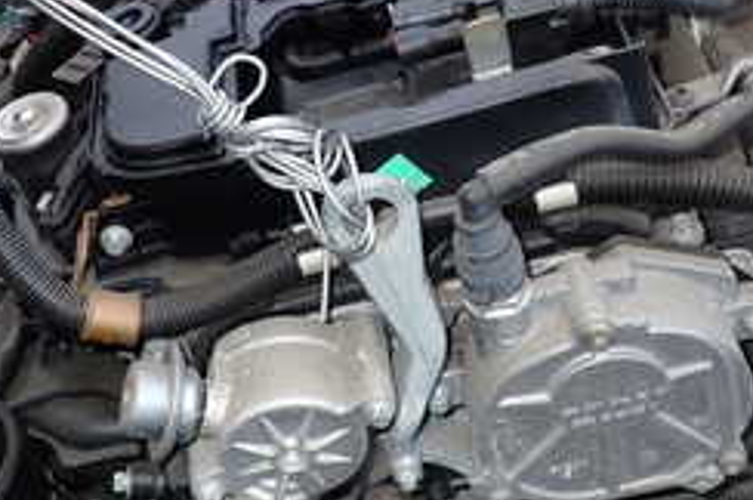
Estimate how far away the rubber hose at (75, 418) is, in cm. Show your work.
Edges: (25, 400), (131, 444)
Real size ≈ 5.0 cm
Apparent size = sqrt((131 - 25)^2 + (444 - 400)^2) = 115 px
Focal length ≈ 1340 px
Depth = focal length * real size / apparent size = 1340 * 5.0 / 115 = 58.3 cm
